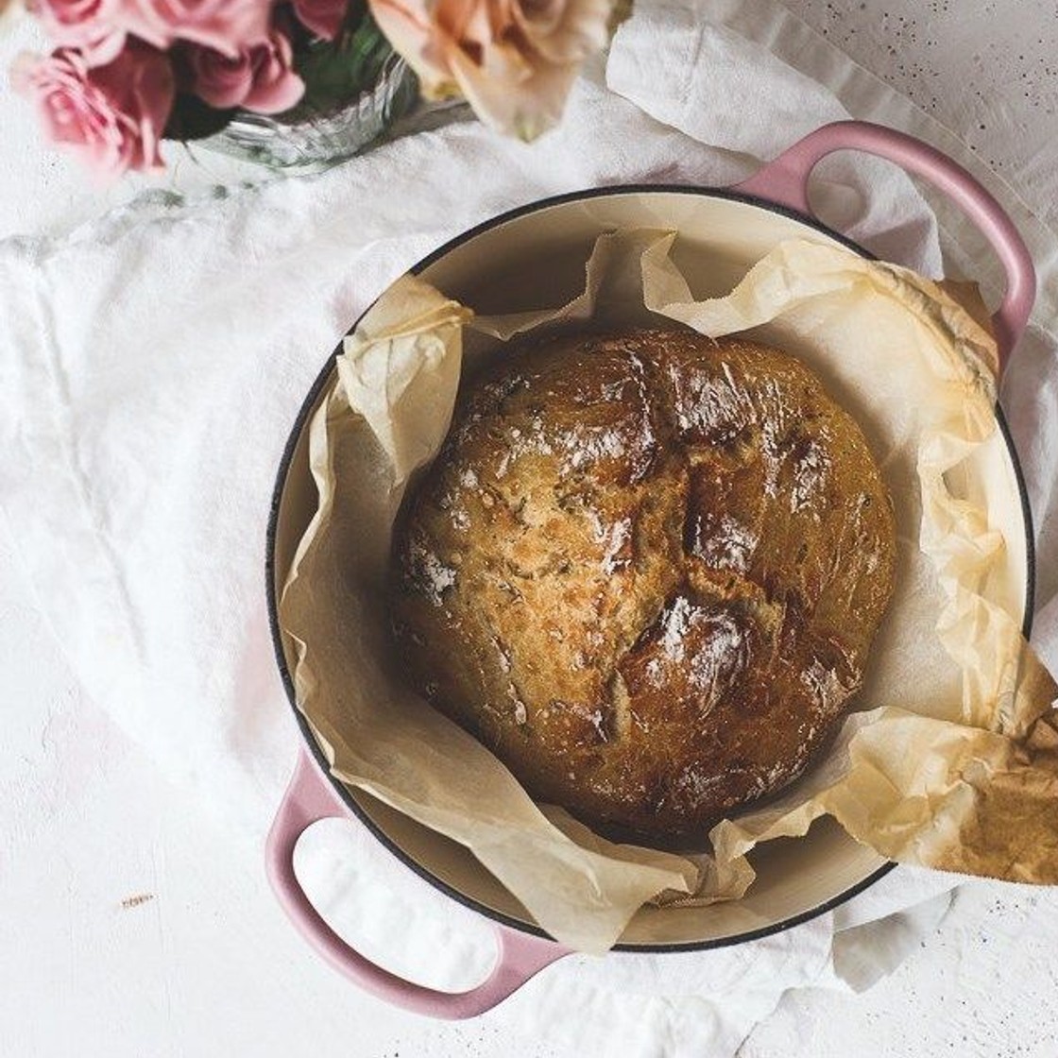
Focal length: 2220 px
the parchment paper at pixel (931, 650) span across (cm) = 25.1
breadth of the cast iron pot rim at pixel (274, 621) (cm) = 24.7
the crusty bread at pixel (645, 571) distance from lens (cm) = 73.3
object width the pink dutch oven at pixel (545, 274) (cm) = 25.0
the crusty bread at pixel (645, 571)_width (cm) = 16.7
camera depth of the pink dutch oven at pixel (545, 274) (cm) = 78.0
